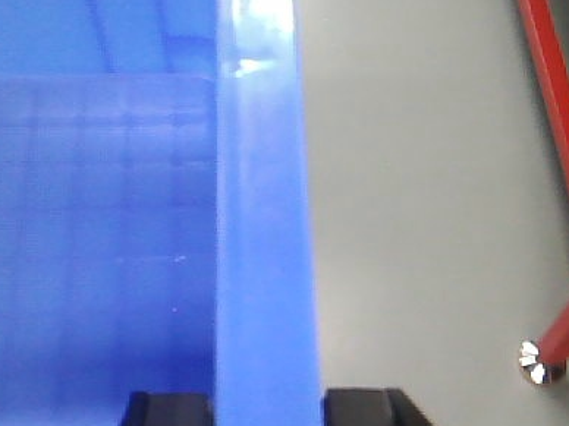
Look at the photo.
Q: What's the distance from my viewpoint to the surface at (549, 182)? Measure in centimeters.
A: 149 centimeters
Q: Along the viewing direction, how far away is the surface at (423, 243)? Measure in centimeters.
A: 135 centimeters
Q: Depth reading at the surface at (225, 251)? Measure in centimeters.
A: 12 centimeters
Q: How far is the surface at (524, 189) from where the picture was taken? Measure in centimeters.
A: 143 centimeters
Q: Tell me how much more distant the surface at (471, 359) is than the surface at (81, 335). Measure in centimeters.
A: 97 centimeters
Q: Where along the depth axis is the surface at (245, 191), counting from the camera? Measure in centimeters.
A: 11 centimeters
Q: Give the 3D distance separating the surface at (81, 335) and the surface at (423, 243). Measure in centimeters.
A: 113 centimeters
